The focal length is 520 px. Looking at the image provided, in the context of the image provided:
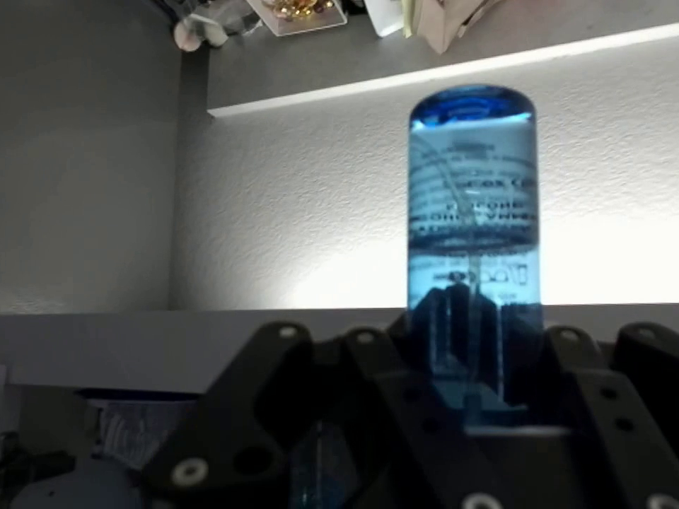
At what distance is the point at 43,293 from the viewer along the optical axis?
536 mm

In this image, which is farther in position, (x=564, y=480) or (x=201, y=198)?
(x=201, y=198)

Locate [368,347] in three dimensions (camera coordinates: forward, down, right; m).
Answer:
(0.120, 0.022, 0.007)

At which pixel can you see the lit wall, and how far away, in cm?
(634, 213), 55.5 cm

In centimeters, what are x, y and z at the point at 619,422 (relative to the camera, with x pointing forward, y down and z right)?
(8.8, 2.9, 4.8)

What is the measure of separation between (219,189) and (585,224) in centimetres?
49.0

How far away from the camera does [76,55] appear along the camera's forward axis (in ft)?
1.98

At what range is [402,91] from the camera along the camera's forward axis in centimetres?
68.0

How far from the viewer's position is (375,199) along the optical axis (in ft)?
2.19

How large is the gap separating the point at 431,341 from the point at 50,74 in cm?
59.4

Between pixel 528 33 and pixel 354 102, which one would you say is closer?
pixel 528 33

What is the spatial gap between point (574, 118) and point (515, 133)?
0.53 metres

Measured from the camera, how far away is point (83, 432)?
0.50 metres

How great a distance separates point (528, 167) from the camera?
131 mm

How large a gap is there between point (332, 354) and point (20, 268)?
0.50 m

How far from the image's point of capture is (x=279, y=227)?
713 mm

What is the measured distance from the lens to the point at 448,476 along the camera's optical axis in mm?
74
